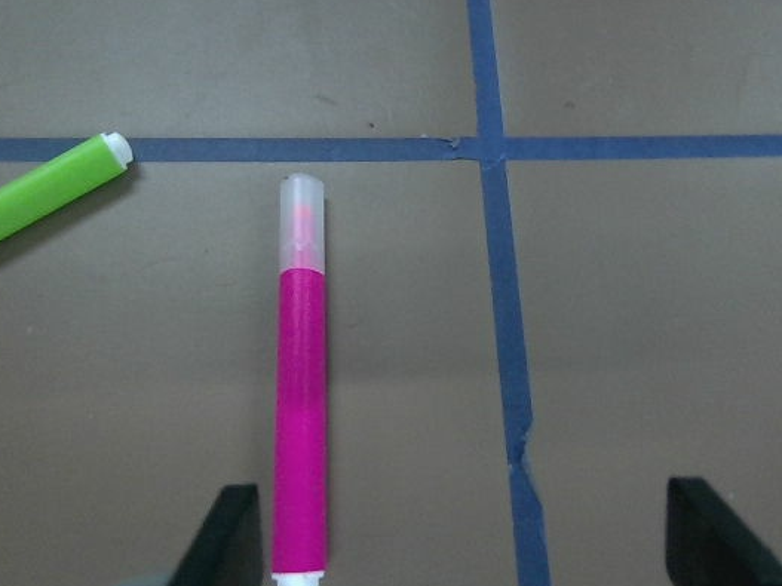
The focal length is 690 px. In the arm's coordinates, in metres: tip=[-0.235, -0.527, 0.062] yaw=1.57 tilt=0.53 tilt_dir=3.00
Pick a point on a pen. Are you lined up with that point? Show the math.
Pen: pixel (301, 352)
Spot straight below the gripper: (433, 518)
Offset right in the picture ≈ -0.042 m
Offset up in the picture ≈ 0.051 m
Picture right, in the arm's axes = (cos(yaw), sin(yaw)) = (cos(1.57), sin(1.57)) = (0.001, 1.000)
Picture up, in the arm's axes = (-sin(yaw), cos(yaw)) = (-1.000, 0.001)
Move = offset right × picture right + offset up × picture up = -0.042 × (0.001, 1.000) + 0.051 × (-1.000, 0.001) = (-0.051, -0.042) m
Target = tip + move = (-0.235, -0.527) + (-0.051, -0.042) = (-0.286, -0.569) m
Length of the move = √((-0.051)² + (-0.042)²) = 0.066 m
Lined up (within 0.02 m)? 0.066 ≥ 0.02, so no
